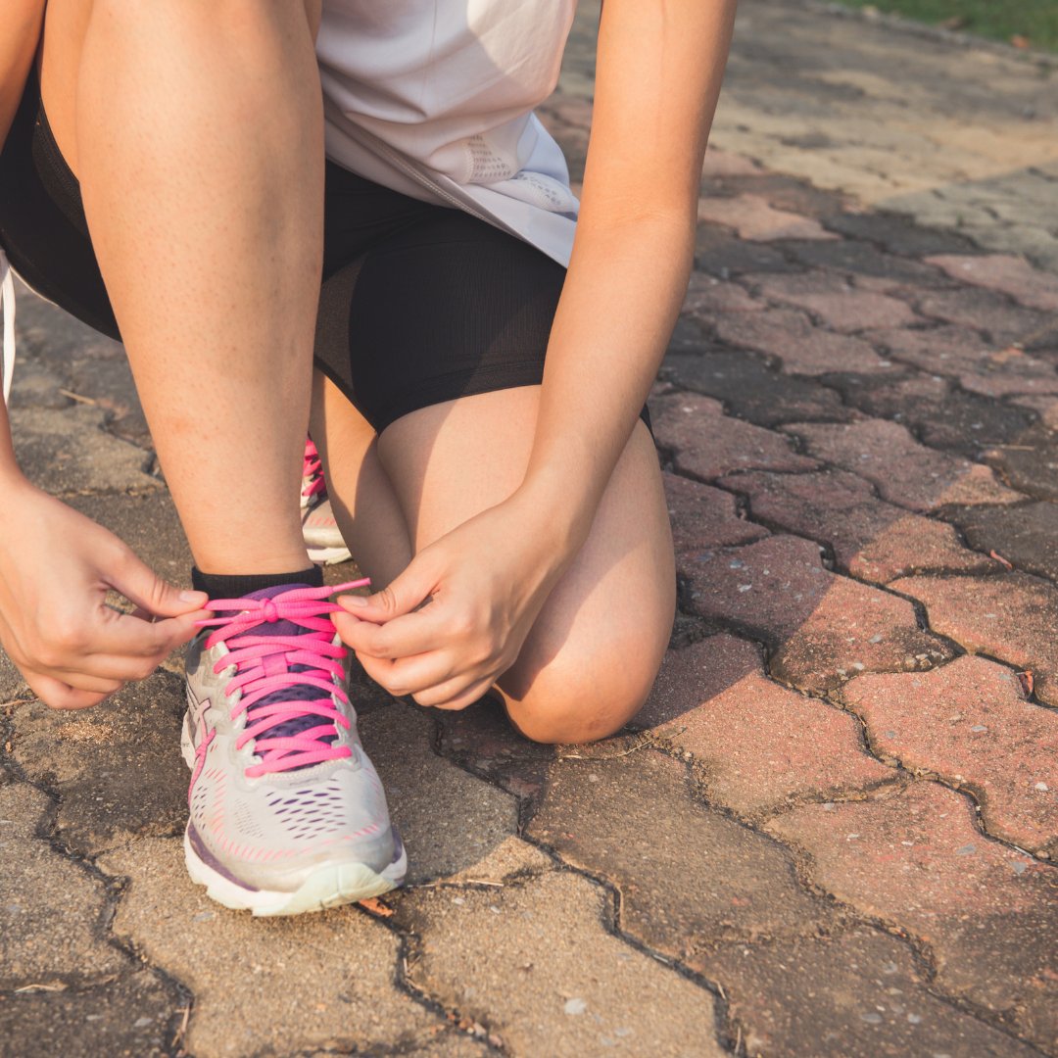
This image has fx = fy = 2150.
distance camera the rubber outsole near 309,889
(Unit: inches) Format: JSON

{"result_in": 37}

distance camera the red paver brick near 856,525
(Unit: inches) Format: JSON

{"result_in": 55}

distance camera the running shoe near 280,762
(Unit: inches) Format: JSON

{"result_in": 39}

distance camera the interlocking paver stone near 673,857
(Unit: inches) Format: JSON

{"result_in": 41}

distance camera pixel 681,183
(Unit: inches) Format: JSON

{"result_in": 45}

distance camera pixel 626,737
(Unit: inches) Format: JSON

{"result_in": 45}

